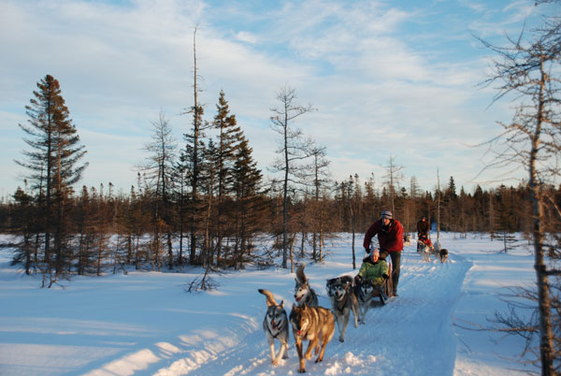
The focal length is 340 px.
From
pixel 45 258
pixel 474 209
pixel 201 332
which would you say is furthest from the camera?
pixel 474 209

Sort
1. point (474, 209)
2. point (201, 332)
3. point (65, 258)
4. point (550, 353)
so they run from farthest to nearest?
1. point (474, 209)
2. point (65, 258)
3. point (201, 332)
4. point (550, 353)

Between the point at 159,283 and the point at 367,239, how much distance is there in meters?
10.8

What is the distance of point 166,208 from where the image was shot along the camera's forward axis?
2930 cm

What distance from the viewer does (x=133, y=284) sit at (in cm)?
1608

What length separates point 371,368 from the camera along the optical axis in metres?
5.22

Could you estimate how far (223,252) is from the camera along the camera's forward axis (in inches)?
1126

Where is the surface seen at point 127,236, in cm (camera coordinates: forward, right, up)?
(3259, -1486, -468)

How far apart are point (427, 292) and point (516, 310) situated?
4.56m

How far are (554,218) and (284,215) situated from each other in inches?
747

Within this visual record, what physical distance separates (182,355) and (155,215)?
24089 millimetres

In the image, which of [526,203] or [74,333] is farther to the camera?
[74,333]

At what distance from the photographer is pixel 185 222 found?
98.7 ft

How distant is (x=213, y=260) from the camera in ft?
101

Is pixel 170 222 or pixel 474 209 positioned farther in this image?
pixel 474 209

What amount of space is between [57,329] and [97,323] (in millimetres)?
850

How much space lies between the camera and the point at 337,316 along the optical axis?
6773 millimetres

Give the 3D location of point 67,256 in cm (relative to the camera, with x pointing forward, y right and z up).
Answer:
(2480, -1573, -508)

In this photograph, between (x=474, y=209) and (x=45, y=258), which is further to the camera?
(x=474, y=209)

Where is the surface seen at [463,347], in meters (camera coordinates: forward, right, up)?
(5.29, 2.88, -2.51)

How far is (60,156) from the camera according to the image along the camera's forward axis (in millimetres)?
29703

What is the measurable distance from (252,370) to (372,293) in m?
3.75

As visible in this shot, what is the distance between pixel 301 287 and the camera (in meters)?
7.24
